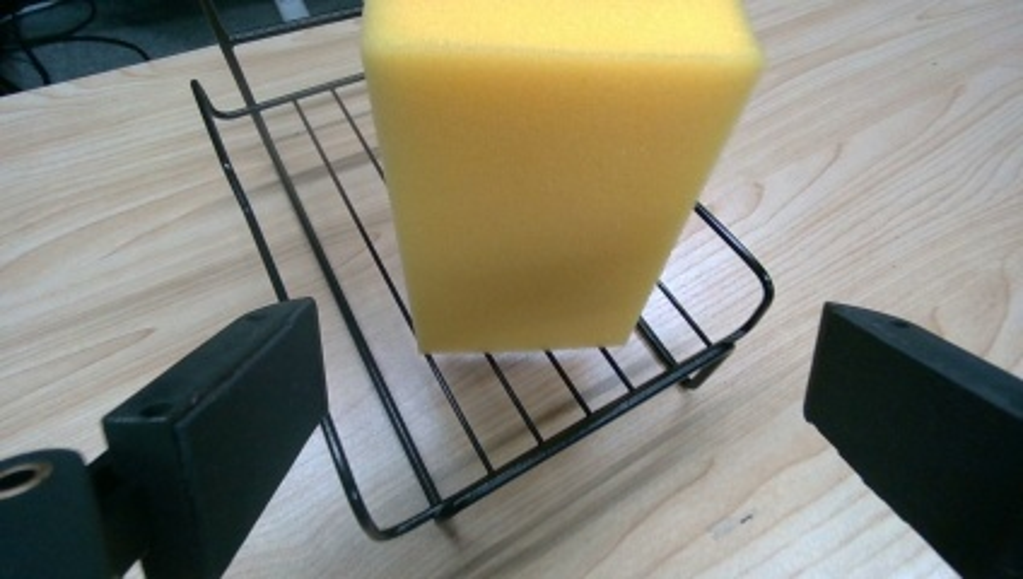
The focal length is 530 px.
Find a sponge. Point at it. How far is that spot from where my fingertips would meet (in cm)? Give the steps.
Where the fingertips would meet: at (556, 324), depth ≈ 11.4 cm
Sponge: at (548, 170), depth ≈ 10.6 cm
Forward = object depth − fingertip depth = 10.6 − 11.4 = -0.8 cm
Right of the fingertips ≈ -0.2 cm
Down from the fingertips ≈ -3.2 cm
Total distance = √(forward² + right² + down²) = √((-0.8)² + (-0.2)² + (-3.2)²) = 3.3 cm
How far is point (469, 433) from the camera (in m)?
0.194
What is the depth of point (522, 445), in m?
0.194
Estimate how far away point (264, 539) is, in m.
0.173
